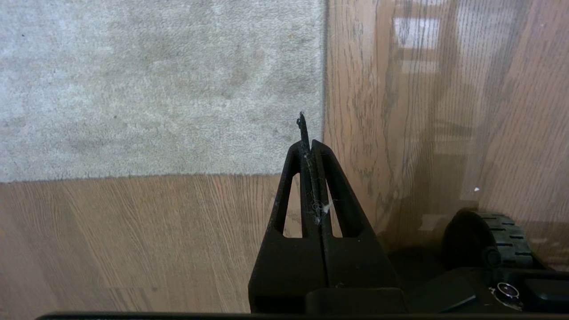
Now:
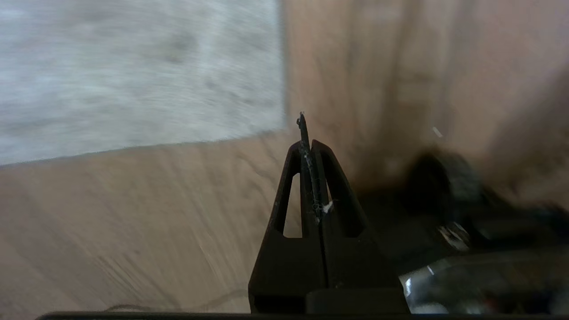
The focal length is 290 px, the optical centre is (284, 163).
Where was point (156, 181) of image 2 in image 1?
[188, 211]
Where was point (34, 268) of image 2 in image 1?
[52, 293]
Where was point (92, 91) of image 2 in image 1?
[150, 117]
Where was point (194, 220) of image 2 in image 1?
[217, 259]
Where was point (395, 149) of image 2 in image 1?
[431, 203]
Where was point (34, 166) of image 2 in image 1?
[84, 184]
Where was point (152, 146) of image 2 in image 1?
[191, 175]
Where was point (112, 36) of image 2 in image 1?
[178, 71]
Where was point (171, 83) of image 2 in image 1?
[220, 116]
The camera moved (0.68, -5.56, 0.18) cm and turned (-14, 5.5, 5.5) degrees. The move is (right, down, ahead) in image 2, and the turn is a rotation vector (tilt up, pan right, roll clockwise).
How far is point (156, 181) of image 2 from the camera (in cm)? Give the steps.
Same point in image 1: (188, 211)
Lens distortion: small
Corrected for the turn = (188, 211) rotated by (14, -5.5, -5.5) degrees = (159, 151)
Shift in y = 151 - 181 = -30 px
Pixels from centre = 151 - 163 = -12 px
Depth = (focal length × move down - pixels from centre × move ahead) / shift = (290 × (-5.56) - (-12) × 0.18) / (-30) = (-1612.4 - (-2.16)) / (-30) = -1610.24 / (-30) = 53.7 cm
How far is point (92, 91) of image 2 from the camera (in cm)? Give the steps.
Same point in image 1: (150, 117)
Lens distortion: small
Corrected for the turn = (150, 117) rotated by (14, -5.5, -5.5) degrees = (96, 52)
Shift in y = 52 - 91 = -39 px
Pixels from centre = 52 - 163 = -111 px
Depth = (focal length × move down - pixels from centre × move ahead) / shift = (290 × (-5.56) - (-111) × 0.18) / (-39) = (-1612.4 - (-19.98)) / (-39) = -1592.42 / (-39) = 40.8 cm
